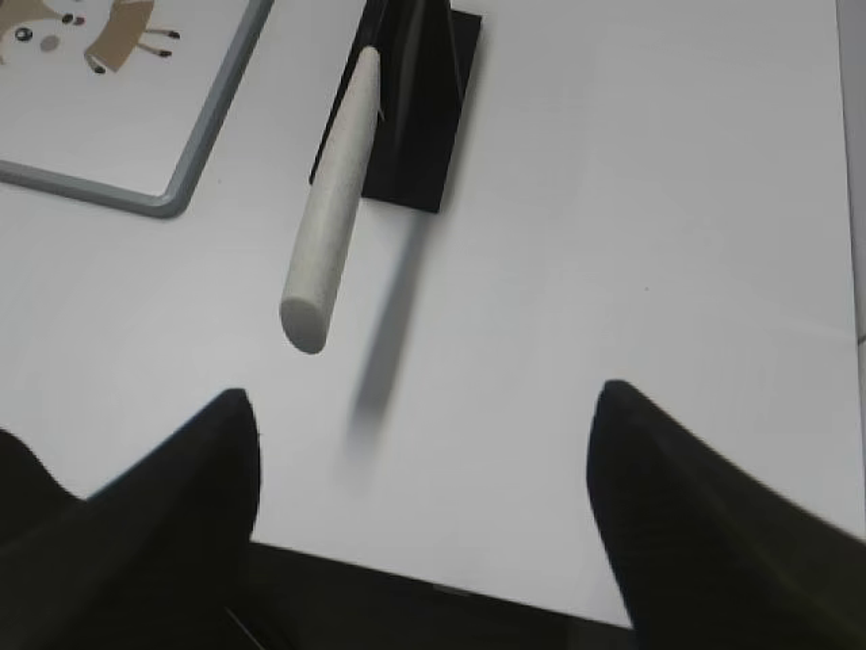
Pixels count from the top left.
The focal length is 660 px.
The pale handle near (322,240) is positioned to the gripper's left.
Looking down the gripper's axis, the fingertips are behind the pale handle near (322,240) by 14 cm.
